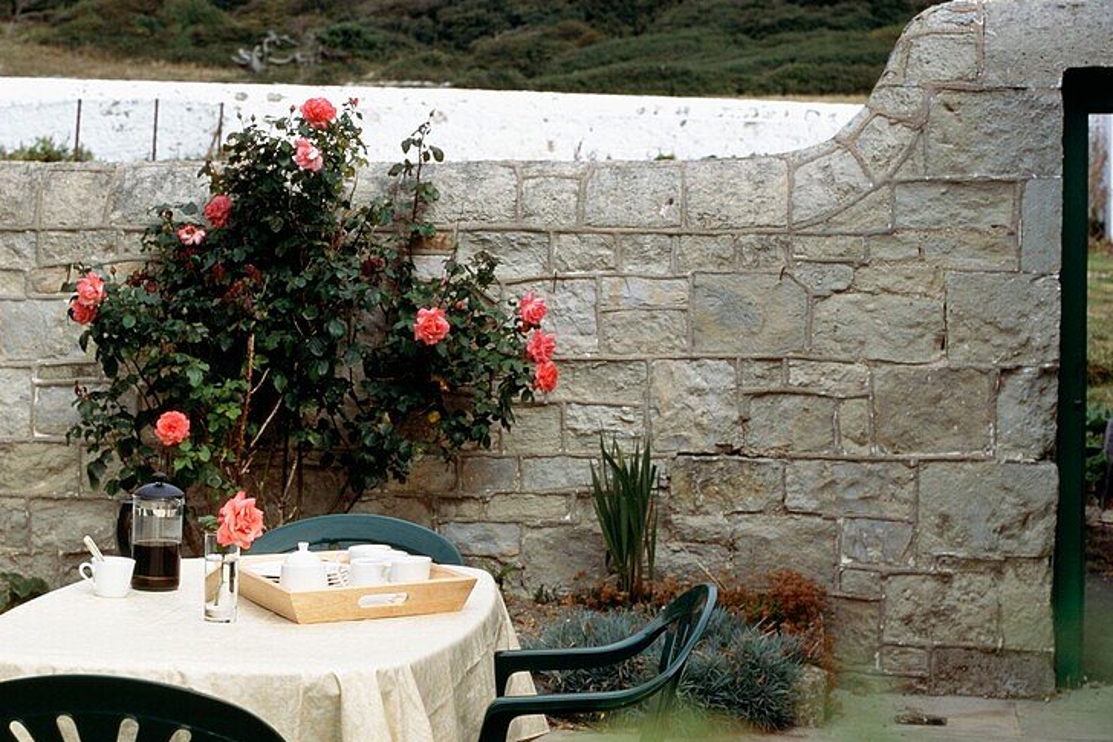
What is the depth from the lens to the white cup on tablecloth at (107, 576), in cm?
412.5
